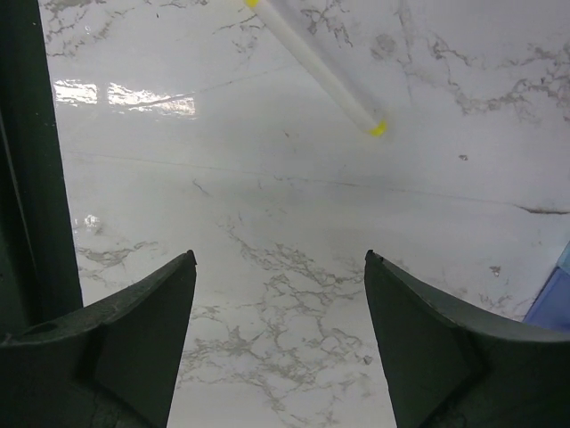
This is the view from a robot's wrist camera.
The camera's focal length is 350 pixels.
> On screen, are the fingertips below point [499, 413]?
no
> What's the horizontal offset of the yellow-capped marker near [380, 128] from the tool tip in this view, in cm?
right by 5.6
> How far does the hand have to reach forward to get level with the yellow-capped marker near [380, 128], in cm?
7.8
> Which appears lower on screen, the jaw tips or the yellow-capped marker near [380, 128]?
the jaw tips
